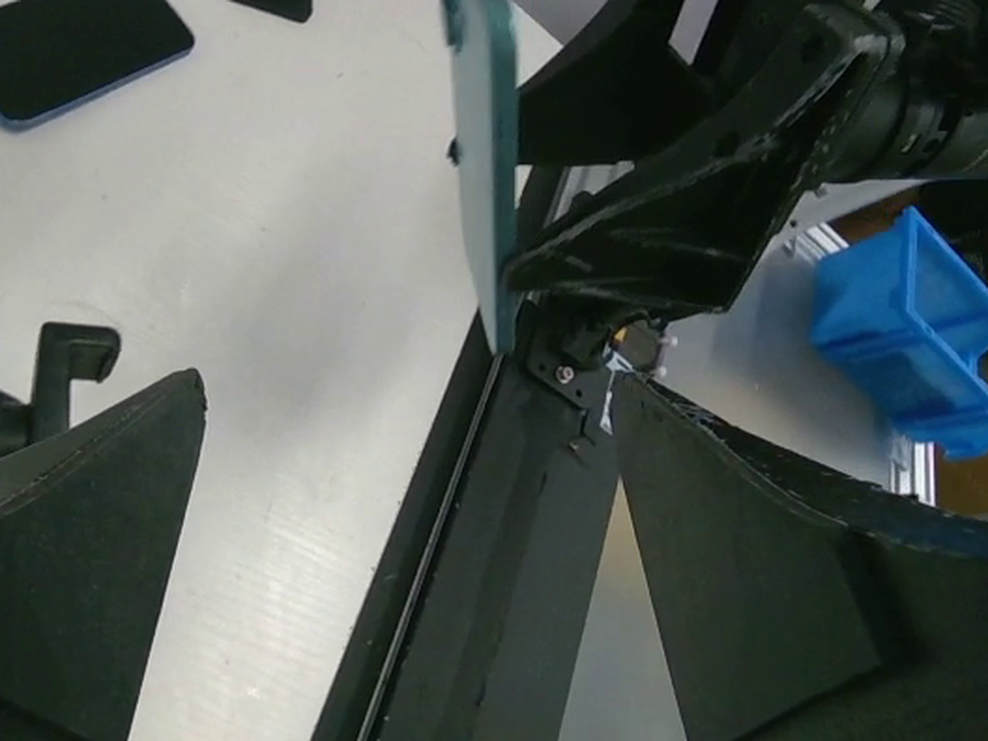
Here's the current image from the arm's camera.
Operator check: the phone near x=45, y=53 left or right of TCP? The phone near x=45, y=53? left.
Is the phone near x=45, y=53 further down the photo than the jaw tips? No.
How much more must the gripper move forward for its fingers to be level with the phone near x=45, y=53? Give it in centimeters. 31.6 cm or so.
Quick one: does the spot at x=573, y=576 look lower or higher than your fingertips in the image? In the image, the spot at x=573, y=576 appears lower than the fingertips.
